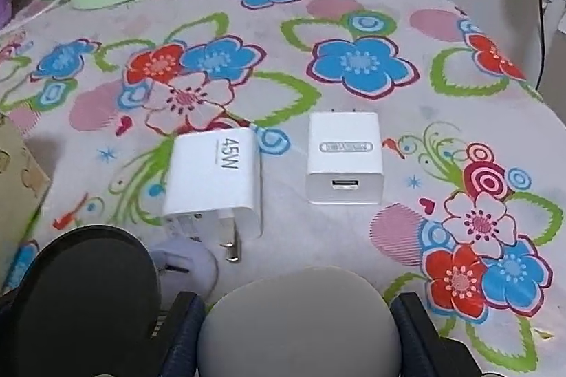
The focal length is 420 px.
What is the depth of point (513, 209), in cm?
20.6
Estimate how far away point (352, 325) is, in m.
0.103
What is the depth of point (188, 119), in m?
0.274
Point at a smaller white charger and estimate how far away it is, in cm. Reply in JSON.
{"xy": [344, 142], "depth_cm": 21.3}
